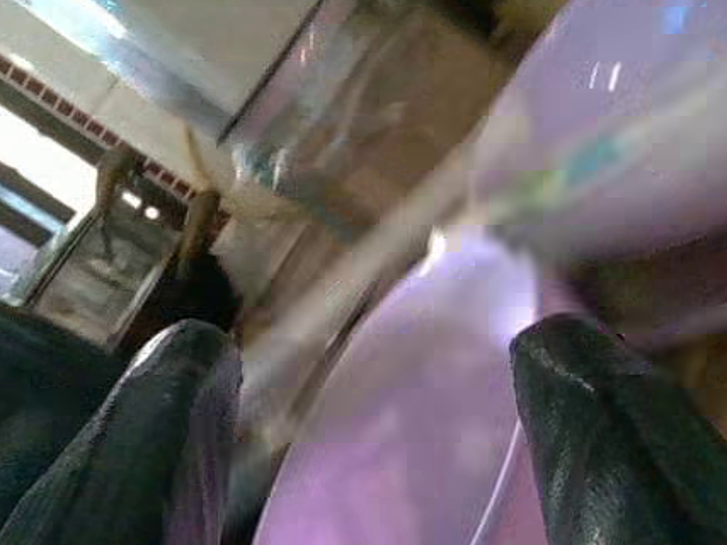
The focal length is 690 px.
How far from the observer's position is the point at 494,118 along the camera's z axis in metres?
0.294

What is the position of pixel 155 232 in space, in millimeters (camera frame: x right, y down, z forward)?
(-184, -35, 597)

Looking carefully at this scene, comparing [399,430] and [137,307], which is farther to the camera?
[137,307]

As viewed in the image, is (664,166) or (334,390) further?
(334,390)

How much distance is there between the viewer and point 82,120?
81.1 centimetres

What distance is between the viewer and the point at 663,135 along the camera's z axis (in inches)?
6.99

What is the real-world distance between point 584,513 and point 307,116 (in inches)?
11.56

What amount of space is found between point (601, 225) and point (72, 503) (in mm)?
173

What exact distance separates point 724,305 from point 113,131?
764 millimetres

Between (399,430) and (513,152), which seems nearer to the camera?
(399,430)

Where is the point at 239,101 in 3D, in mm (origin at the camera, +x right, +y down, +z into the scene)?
(-64, -87, 351)

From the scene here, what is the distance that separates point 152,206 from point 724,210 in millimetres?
504

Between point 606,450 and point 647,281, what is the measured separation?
167 millimetres

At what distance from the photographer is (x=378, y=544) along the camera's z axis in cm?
21.5

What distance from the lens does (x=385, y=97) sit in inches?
13.59

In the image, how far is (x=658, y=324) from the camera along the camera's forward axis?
0.207 meters

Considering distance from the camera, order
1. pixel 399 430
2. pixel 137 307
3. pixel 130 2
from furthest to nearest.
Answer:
pixel 137 307, pixel 130 2, pixel 399 430

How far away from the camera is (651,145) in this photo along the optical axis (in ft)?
0.588

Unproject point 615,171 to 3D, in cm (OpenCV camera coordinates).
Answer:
(6.7, -2.7, 18.7)

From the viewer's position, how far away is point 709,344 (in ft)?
0.668

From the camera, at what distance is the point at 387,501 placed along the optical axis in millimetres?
226

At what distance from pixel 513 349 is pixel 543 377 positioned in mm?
14

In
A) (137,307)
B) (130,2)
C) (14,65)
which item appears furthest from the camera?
(14,65)
